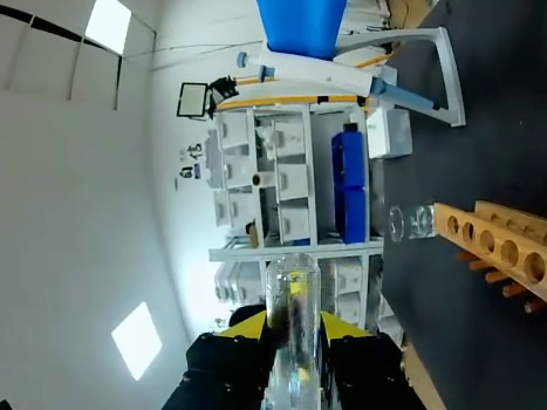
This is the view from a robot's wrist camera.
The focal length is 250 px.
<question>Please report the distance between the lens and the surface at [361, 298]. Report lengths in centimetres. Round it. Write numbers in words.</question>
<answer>One hundred ninety-three centimetres</answer>
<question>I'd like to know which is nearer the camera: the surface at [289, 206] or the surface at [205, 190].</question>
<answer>The surface at [289, 206]</answer>
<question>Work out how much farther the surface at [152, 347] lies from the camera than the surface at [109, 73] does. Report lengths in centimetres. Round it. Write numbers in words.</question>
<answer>Thirty-four centimetres</answer>
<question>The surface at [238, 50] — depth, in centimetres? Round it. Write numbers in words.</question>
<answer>Two hundred twenty-two centimetres</answer>
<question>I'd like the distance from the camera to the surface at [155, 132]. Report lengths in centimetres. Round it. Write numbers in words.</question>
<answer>Two hundred forty-seven centimetres</answer>
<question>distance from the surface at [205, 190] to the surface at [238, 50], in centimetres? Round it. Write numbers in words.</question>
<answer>One hundred fifty-two centimetres</answer>
